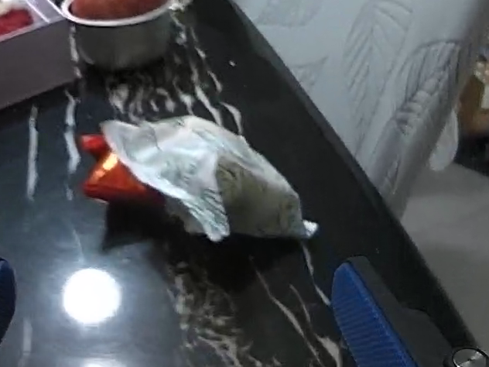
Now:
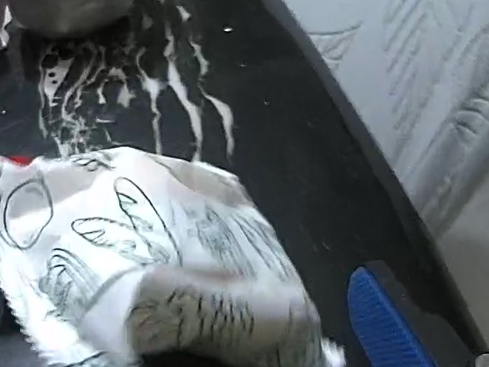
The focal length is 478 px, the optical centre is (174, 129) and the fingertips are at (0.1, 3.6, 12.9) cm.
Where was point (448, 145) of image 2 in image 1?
[392, 138]
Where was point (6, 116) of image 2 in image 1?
[92, 120]
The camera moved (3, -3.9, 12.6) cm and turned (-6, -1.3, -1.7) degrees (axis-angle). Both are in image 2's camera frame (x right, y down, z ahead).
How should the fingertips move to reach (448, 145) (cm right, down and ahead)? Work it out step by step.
Match in image 1: (392, 138)
Lens distortion: noticeable, but triangulation still works here
Corrected for the turn = (392, 138) rotated by (6, 1.3, 1.7) degrees = (406, 94)
Shift in y = 94 − 145 = -51 px
Pixels from centre = 94 − 129 = -35 px
Depth = (focal length × move down − pixels from centre × move ahead) ÷ shift = (478 × (-3.9) − (-35) × 12.6) ÷ (-51) = (-1864.2 − (-441)) ÷ (-51) = -1423.2 ÷ (-51) = 27.9 cm
Right of the camera ≈ 18.2 cm
Down from the camera ≈ 1.1 cm
Offset = (right, down, depth) − fingertips = (18.2, 1.1, 27.9) − (0.1, 3.6, 12.9) = (18.1, -2.5, 15.0) cm
Would closing now pinch that exact spot? no
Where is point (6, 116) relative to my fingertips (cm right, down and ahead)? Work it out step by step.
Match in image 1: (92, 120)
Lens distortion: small
Corrected for the turn = (92, 120) rotated by (6, 1.3, 1.7) degrees = (104, 67)
Shift in x = 104 − 6 = 98 px
Pixels from centre = 104 − 174 = -70 px
Depth = (focal length × move right − pixels from centre × move ahead) ÷ shift = (478 × 3 − (-70) × 12.6) ÷ 98 = (1434 − (-882)) ÷ 98 = 2316 ÷ 98 = 23.6 cm
Right of the camera ≈ -8.7 cm
Down from the camera ≈ -0.6 cm
Offset = (right, down, depth) − fingertips = (-8.7, -0.6, 23.6) − (0.1, 3.6, 12.9) = (-8.8, -4.2, 10.7) cm
Would closing now pinch that exact spot? no
